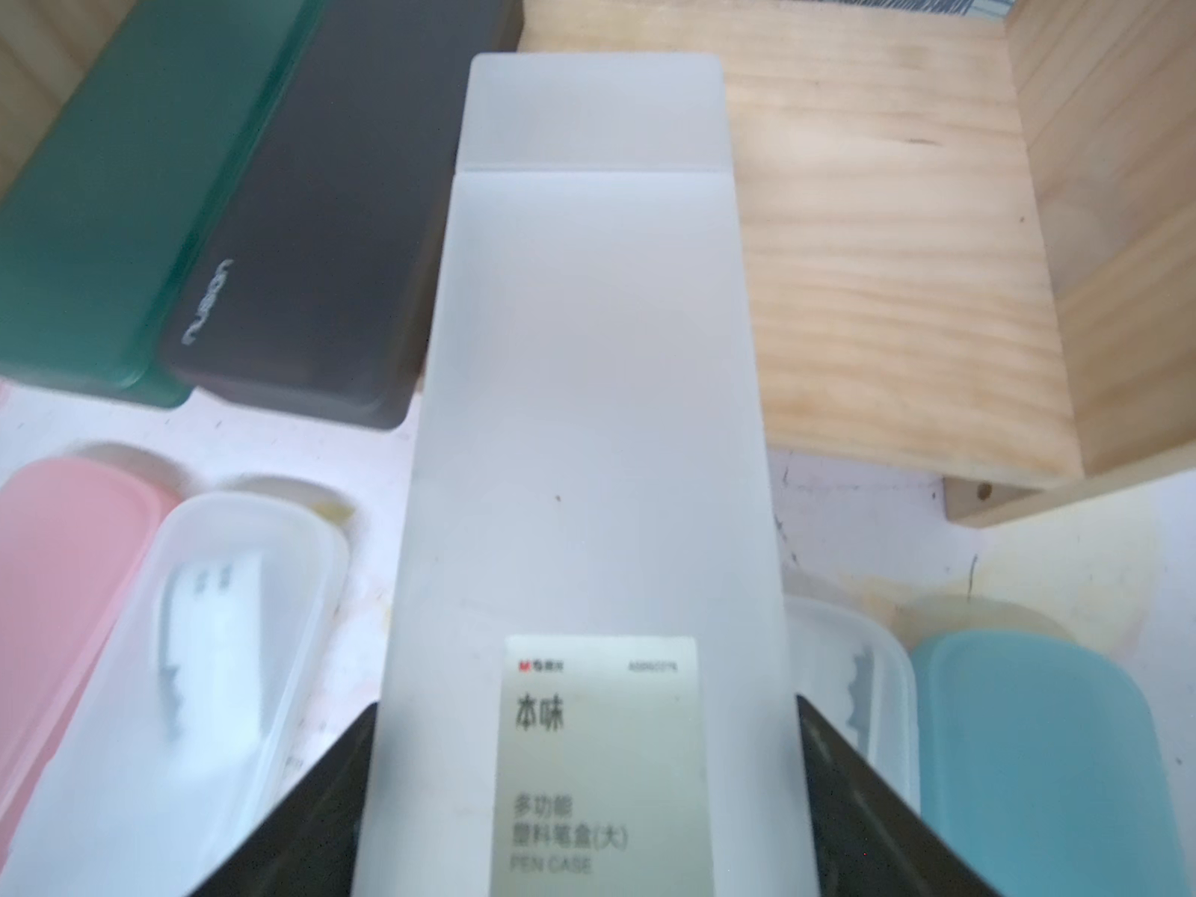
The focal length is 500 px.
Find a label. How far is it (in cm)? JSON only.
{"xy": [599, 811], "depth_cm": 7.3}
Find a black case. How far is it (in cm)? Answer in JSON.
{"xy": [296, 328], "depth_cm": 14.7}
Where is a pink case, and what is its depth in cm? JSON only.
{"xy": [27, 574], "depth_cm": 20.0}
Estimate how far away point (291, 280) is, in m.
0.152
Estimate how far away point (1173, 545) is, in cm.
21.1
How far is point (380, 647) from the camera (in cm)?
20.4
